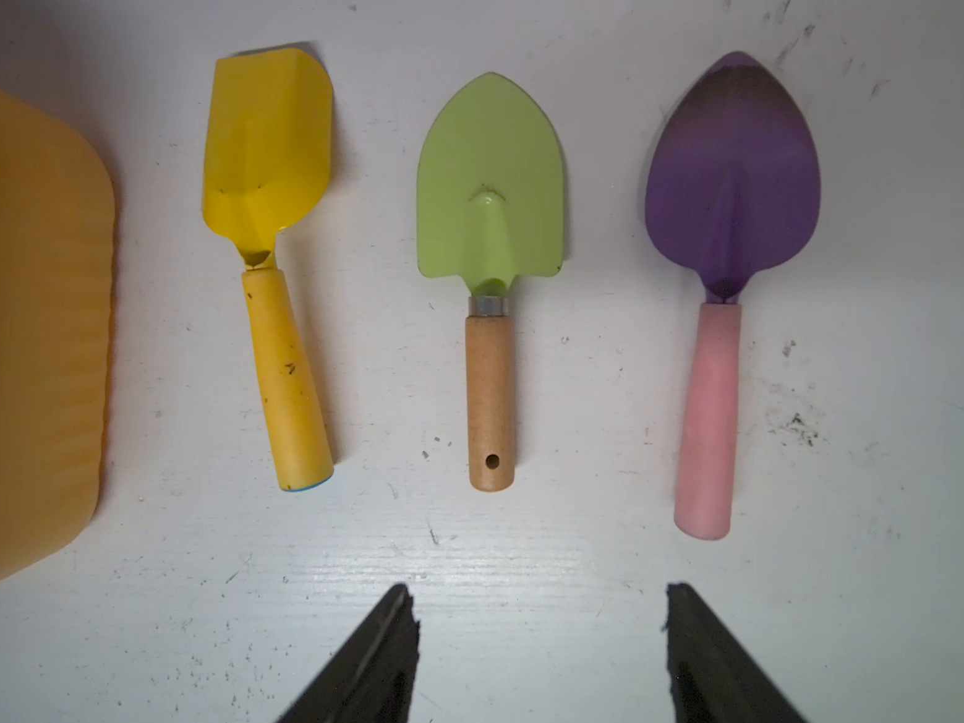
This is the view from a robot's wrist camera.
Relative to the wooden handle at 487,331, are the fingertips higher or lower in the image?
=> lower
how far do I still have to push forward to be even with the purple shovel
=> approx. 13.9 centimeters
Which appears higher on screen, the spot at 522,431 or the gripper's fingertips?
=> the spot at 522,431
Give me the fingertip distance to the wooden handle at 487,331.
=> approx. 11.9 centimeters
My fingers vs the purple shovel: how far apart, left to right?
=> 8.6 centimeters right
